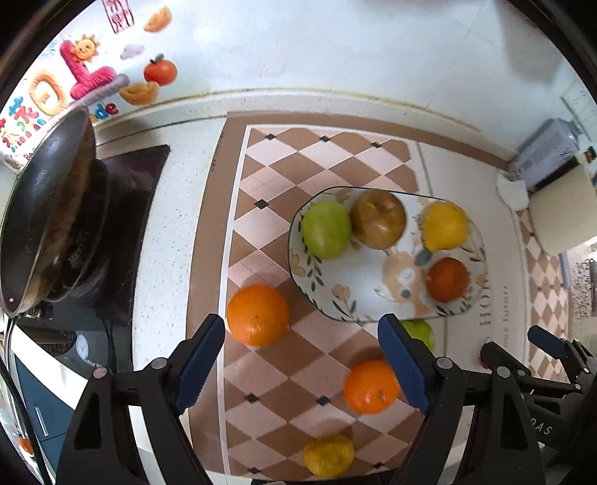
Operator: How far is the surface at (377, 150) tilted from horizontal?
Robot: 0 deg.
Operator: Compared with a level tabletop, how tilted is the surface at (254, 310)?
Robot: 10 deg.
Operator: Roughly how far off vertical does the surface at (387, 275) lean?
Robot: 89 deg.
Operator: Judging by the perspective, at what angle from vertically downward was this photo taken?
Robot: 17 deg.
